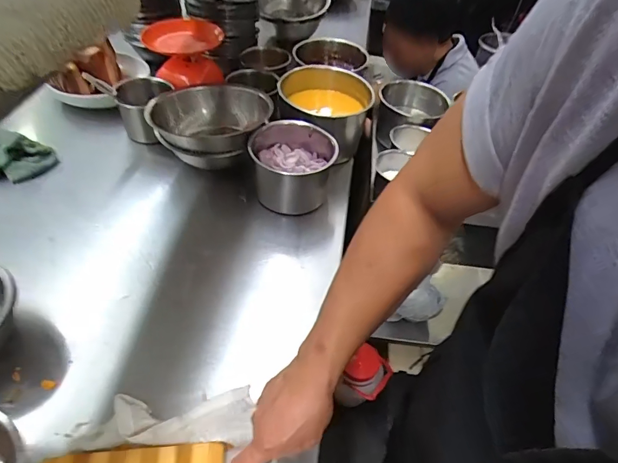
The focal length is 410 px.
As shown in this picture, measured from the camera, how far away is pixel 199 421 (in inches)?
19.45

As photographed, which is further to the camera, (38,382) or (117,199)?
(117,199)

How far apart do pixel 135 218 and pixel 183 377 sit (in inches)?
13.07

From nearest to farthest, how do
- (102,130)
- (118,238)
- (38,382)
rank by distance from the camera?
(38,382), (118,238), (102,130)

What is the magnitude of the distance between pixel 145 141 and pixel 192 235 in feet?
1.10

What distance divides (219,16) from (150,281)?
27.18 inches

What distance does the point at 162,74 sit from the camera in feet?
3.09

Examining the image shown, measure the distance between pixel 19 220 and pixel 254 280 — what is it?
0.43 m

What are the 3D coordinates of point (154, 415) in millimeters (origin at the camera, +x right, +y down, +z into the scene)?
(-194, 232, 496)

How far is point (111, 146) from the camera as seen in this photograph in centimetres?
88.9

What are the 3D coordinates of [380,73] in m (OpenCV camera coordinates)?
(0.385, -0.838, 2.272)

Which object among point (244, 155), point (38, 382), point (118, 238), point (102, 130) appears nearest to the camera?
point (38, 382)

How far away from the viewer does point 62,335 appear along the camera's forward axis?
1.937 ft

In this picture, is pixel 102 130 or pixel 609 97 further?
pixel 102 130

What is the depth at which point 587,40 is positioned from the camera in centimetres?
21.0

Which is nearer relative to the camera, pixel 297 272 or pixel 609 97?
pixel 609 97

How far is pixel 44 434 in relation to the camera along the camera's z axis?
19.01 inches

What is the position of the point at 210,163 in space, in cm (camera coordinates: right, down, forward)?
(-18.6, -12.5, 79.3)

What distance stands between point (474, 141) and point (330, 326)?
0.706 ft

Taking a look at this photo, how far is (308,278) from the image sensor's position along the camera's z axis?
0.67 meters

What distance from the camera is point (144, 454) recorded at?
45.2cm

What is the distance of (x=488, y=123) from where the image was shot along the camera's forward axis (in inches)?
11.82

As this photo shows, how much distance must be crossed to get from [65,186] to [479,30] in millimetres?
1856
